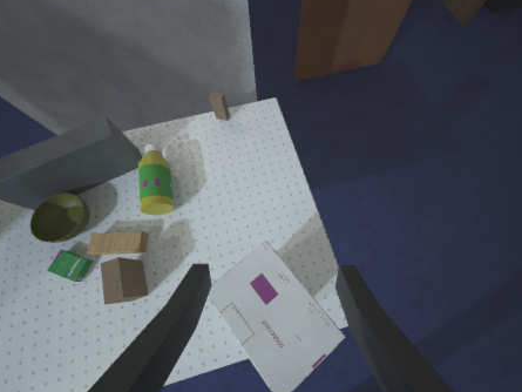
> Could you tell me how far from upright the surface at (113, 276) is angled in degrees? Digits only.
90
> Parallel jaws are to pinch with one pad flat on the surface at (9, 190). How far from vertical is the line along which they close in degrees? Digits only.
90
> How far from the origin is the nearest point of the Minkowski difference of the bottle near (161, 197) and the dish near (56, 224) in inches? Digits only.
4.0
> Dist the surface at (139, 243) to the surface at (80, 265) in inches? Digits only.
4.2
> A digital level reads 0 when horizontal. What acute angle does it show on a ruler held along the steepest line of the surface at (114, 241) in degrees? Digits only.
0
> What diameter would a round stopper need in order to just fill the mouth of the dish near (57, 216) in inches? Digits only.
3.5
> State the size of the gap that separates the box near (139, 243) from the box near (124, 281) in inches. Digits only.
0.6
